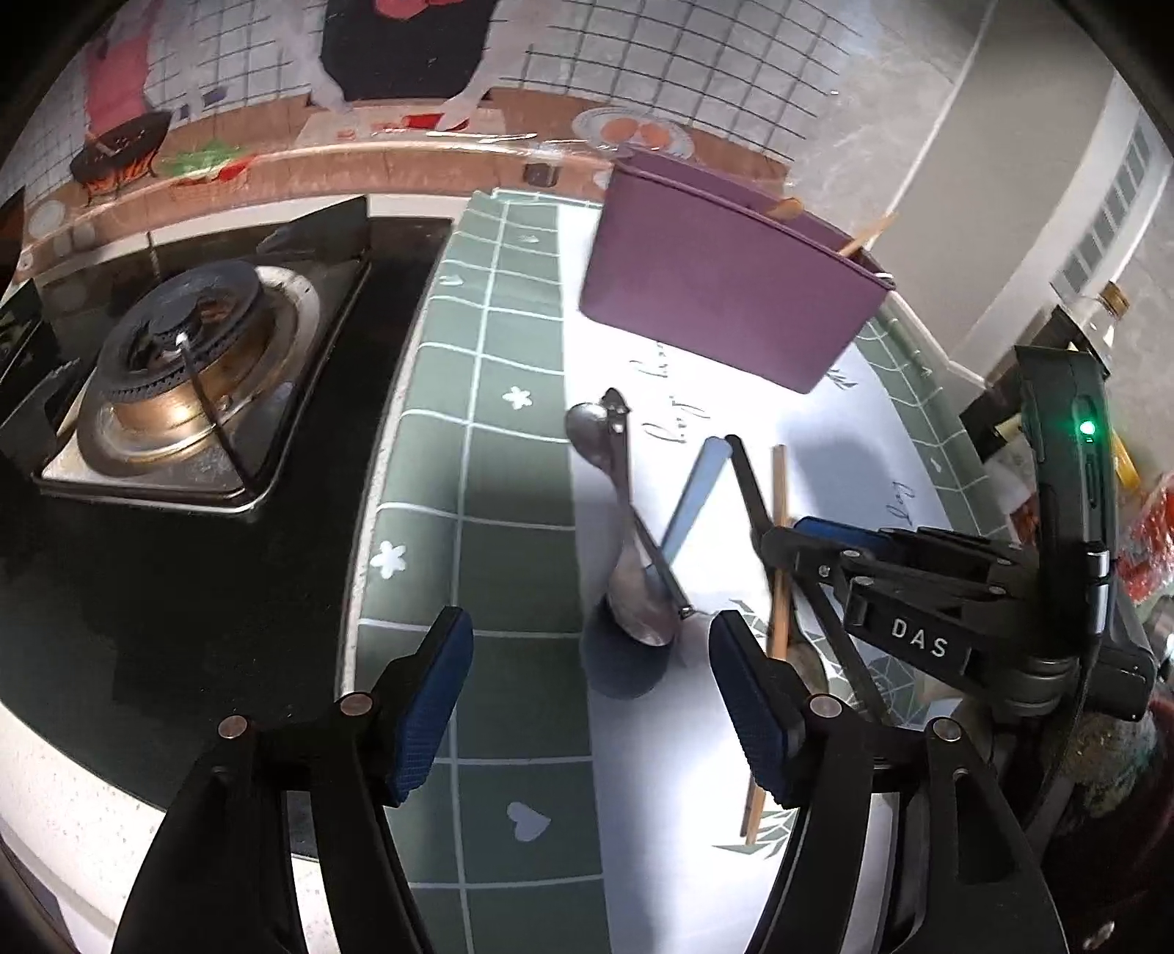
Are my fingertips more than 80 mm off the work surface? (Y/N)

N.

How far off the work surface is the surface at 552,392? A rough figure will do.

It's 0 mm up.

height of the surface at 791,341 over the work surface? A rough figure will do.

It's 37 mm up.

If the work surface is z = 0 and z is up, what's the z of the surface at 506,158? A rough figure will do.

Its height is 41 mm.

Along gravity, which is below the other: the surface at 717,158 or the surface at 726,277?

The surface at 726,277 is lower.

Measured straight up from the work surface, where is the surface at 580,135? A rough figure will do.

It's 76 mm up.

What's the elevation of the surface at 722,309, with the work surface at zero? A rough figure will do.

It's 39 mm up.

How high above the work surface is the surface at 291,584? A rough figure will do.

It's 0 mm up.

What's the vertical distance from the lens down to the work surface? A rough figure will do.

It's 163 mm up.

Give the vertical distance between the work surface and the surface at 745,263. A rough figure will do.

Its height is 74 mm.

